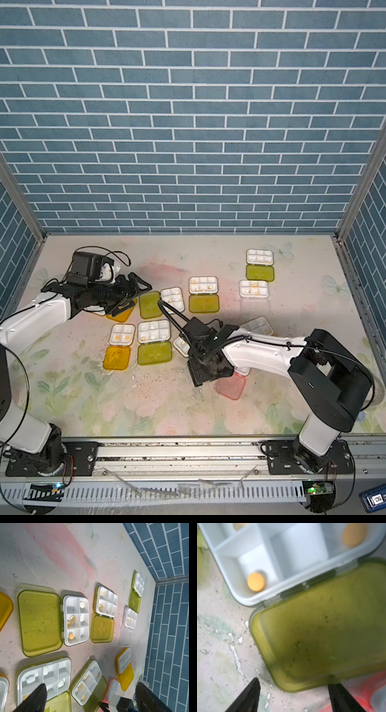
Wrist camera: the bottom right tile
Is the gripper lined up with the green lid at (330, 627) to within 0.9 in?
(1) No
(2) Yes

1

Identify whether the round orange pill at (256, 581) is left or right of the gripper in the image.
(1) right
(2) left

2

